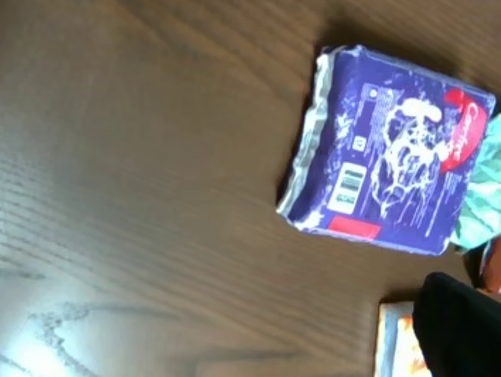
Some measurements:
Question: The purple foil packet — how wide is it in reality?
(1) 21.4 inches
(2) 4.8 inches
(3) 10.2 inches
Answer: 2

